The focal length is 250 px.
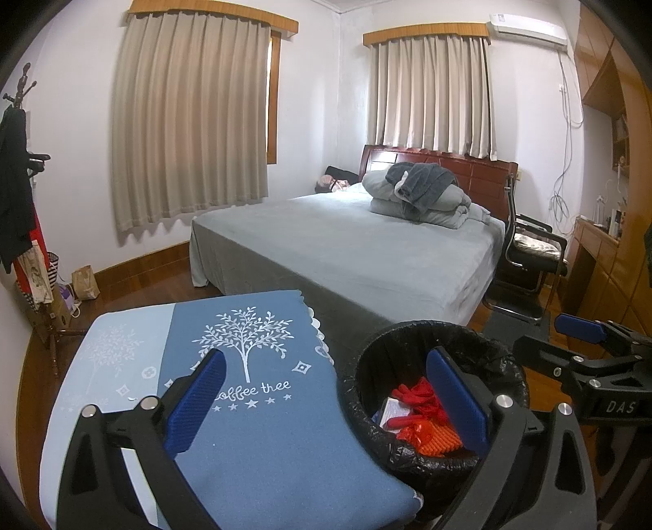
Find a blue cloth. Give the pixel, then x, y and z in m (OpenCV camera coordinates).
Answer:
(269, 439), at (-0.076, 0.220, 0.281)

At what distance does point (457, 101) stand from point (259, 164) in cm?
210.6

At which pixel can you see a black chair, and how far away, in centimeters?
(529,260), 119.6 centimeters

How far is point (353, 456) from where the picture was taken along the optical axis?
26.2 cm

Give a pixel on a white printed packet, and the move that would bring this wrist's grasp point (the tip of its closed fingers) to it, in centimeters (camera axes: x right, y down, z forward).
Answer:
(394,409), offset (12.5, 20.7, 26.8)

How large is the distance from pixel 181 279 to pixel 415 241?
69.33 inches

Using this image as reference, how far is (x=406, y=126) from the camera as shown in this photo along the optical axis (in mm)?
2242

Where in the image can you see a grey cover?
[366, 245]

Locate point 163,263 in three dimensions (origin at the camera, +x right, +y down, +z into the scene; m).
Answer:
(-1.463, -0.127, 1.913)

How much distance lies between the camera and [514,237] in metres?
1.294

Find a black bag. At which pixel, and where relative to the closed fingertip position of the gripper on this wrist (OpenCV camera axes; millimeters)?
(501,358), offset (337, 121, 244)

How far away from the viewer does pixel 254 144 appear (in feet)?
6.983

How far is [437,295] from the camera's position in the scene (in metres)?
0.708

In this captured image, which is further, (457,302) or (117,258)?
(117,258)

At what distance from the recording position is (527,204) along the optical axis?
1.699 m

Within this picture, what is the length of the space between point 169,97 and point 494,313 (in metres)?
2.950

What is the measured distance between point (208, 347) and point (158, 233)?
6.317 feet

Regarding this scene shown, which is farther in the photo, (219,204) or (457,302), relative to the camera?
(219,204)

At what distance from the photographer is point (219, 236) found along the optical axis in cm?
132.4

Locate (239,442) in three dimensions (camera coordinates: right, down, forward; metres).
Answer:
(-0.117, 0.224, 0.271)

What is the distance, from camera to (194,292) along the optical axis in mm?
1619

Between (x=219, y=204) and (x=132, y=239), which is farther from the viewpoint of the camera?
(x=219, y=204)
